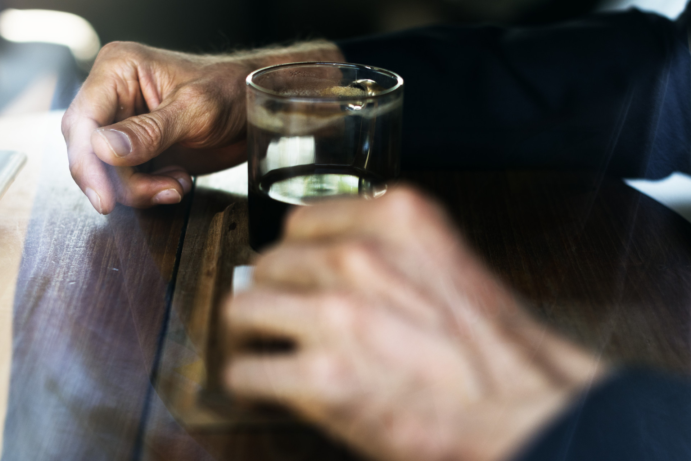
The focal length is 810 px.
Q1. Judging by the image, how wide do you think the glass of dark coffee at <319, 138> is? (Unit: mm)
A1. 88 millimeters

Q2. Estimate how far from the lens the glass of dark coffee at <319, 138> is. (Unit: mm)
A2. 393 millimeters

